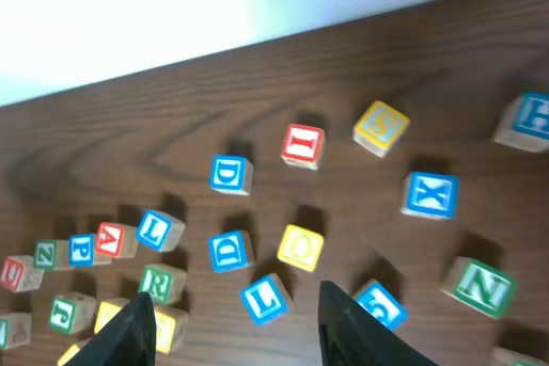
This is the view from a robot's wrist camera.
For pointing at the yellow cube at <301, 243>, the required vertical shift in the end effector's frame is down.
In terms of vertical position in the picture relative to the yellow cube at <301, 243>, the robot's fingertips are further down.
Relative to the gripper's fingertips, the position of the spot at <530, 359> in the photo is lower.
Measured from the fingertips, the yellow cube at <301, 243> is 191 millimetres away.
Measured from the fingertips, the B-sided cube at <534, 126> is 269 millimetres away.
